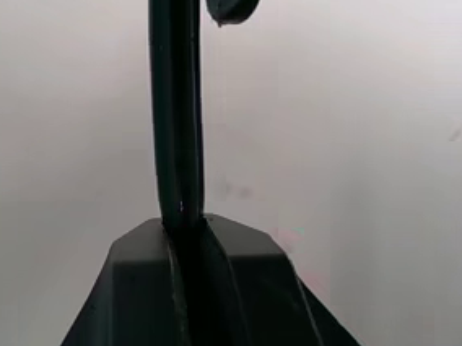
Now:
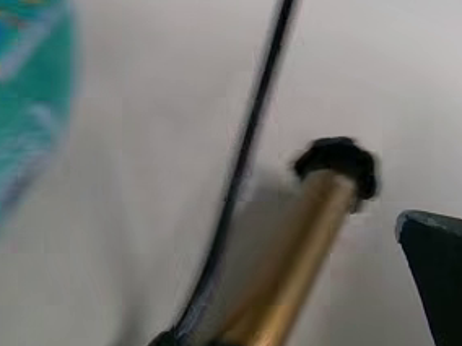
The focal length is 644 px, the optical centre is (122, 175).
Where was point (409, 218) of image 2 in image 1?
on the gripper
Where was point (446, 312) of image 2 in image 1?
on the gripper
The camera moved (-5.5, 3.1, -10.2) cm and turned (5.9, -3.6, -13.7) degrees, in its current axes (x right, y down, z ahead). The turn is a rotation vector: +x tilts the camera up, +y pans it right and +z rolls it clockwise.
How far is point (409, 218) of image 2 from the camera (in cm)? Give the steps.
Same point in image 1: it moves with the camera, so can't triangulate
Depth by eye ~ 10.3 cm
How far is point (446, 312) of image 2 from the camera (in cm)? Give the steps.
Same point in image 1: it moves with the camera, so can't triangulate
Depth by eye ~ 8.9 cm
